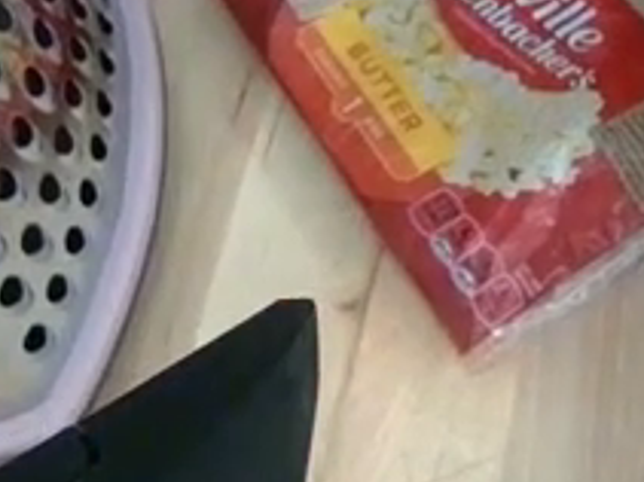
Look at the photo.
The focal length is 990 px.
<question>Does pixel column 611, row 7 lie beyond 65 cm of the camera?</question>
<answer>No.</answer>
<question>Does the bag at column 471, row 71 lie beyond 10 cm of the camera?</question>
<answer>Yes.</answer>
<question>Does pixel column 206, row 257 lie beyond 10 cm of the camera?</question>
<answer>Yes.</answer>
